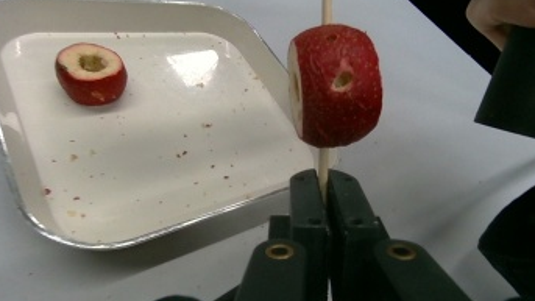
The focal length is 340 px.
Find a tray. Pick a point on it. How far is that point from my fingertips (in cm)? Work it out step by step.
Where the fingertips would meet: at (314, 201), depth ~ 11.4 cm
Tray: at (130, 167), depth ~ 15.4 cm
Forward = object depth - fingertip depth = 15.4 - 11.4 = 4.0 cm
Right of the fingertips ~ -8.1 cm
Down from the fingertips ~ -1.3 cm
Straight-line distance = sqrt(forward**2 + right**2 + down**2) = sqrt(4.0**2 + (-8.1)**2 + (-1.3)**2) = 9.1 cm
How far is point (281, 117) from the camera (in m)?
0.214
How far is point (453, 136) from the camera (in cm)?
28.8
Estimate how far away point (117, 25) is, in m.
0.202
